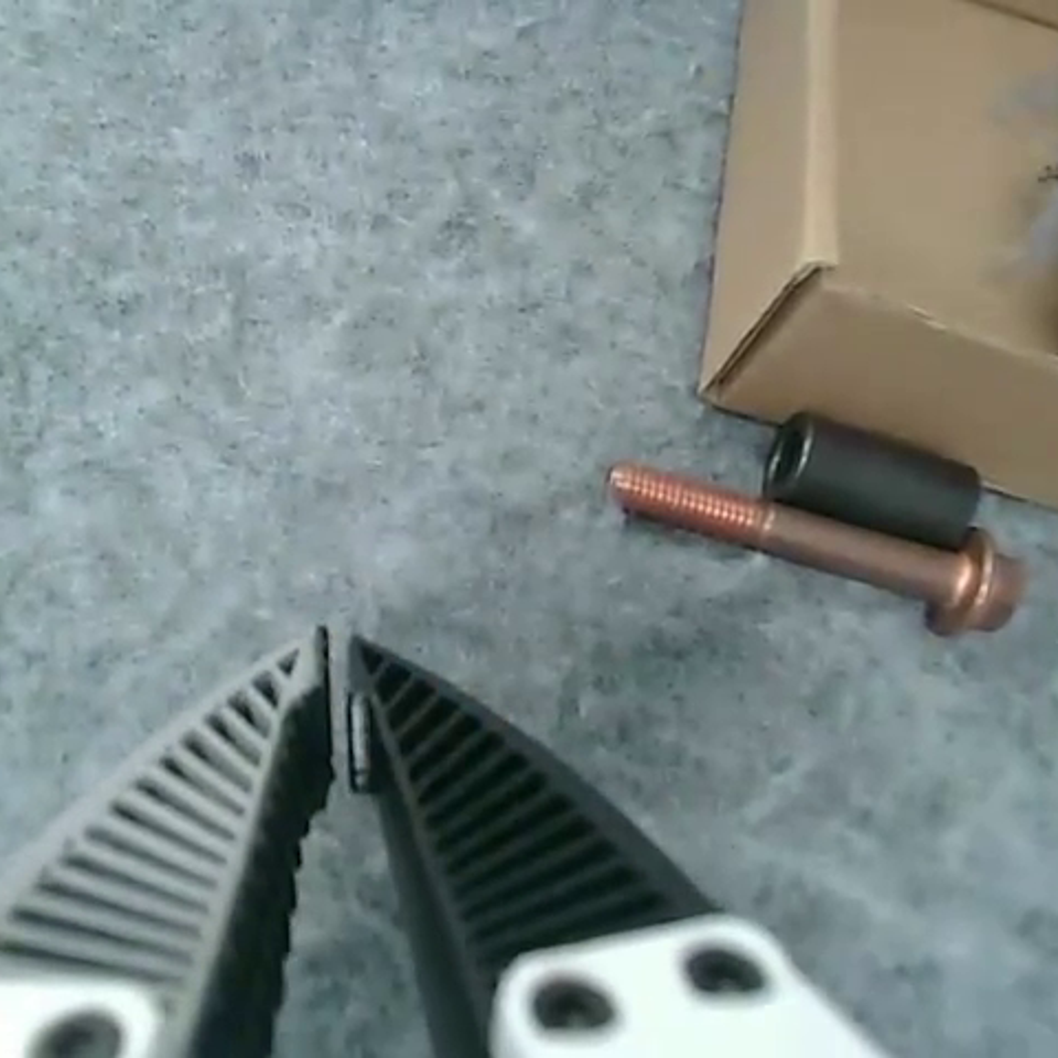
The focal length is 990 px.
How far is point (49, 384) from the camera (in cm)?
18.6
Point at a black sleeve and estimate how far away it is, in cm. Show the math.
Pixel: (871, 479)
Edge pixels: (860, 528), (887, 440)
Size in pixels = sqrt((887 - 860)**2 + (528 - 440)**2) = 92 px
Actual size ~ 1.8 cm
Distance from the camera = focal length * actual size / size in pixels = 990 * 1.8 / 92 = 19.4 cm
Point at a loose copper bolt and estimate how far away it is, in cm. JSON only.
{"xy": [801, 536], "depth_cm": 19.0}
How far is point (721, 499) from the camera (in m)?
0.19
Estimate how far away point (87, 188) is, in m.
0.20
